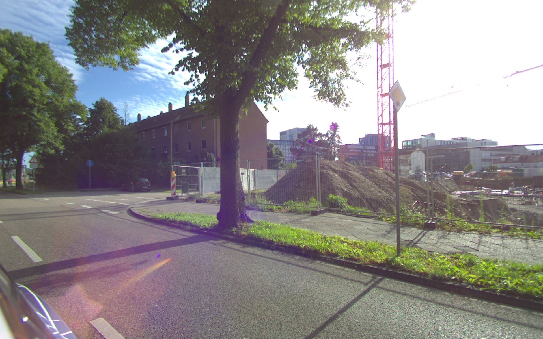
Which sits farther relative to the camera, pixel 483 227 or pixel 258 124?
pixel 258 124

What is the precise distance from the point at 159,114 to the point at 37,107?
23.2m

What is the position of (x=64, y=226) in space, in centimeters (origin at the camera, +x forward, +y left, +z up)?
(823, 593, -163)

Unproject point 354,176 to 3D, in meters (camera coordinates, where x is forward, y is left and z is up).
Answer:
(16.84, -5.21, -0.46)

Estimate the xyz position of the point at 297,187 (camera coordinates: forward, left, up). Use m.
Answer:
(16.34, -1.78, -1.08)

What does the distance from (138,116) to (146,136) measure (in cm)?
1424

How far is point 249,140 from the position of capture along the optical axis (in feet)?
128

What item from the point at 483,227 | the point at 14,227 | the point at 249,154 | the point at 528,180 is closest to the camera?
the point at 483,227

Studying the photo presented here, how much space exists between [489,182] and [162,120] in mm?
81769

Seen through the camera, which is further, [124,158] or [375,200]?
[124,158]

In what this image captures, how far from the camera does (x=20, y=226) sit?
808 cm

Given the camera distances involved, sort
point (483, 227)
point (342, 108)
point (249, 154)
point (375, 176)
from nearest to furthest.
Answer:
point (483, 227) < point (342, 108) < point (375, 176) < point (249, 154)

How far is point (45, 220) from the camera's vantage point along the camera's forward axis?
935 cm

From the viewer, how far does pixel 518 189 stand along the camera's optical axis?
212 feet

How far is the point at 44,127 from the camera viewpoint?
3094cm

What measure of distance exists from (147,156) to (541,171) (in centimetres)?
8588

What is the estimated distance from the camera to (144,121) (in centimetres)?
5653

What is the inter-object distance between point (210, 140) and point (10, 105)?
23.2 metres

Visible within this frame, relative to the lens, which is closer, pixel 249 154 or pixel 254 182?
pixel 254 182

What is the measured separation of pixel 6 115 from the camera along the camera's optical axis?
29.5 metres

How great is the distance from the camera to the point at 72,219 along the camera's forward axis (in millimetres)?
9641

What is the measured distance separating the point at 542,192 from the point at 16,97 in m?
82.4

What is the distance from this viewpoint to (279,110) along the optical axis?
9.00 meters
